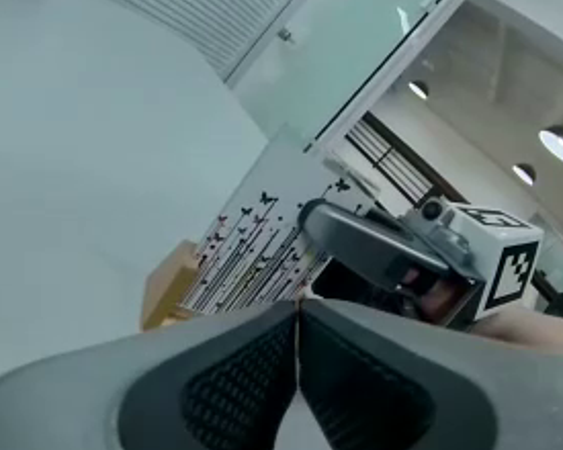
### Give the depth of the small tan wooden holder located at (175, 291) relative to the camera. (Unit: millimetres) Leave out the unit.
191

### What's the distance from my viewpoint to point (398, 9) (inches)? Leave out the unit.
59.8

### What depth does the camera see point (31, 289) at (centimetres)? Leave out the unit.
17.9

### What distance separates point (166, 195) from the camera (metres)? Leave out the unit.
0.345

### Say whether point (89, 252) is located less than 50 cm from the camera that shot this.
Yep

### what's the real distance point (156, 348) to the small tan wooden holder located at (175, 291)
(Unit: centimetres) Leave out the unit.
11.5

